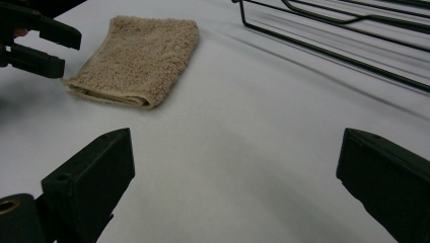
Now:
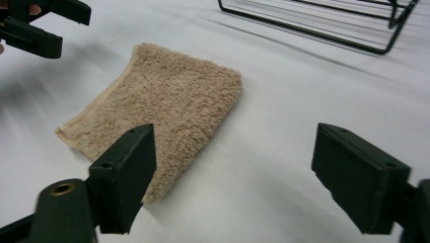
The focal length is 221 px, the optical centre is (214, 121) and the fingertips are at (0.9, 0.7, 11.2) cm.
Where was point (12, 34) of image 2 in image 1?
[19, 60]
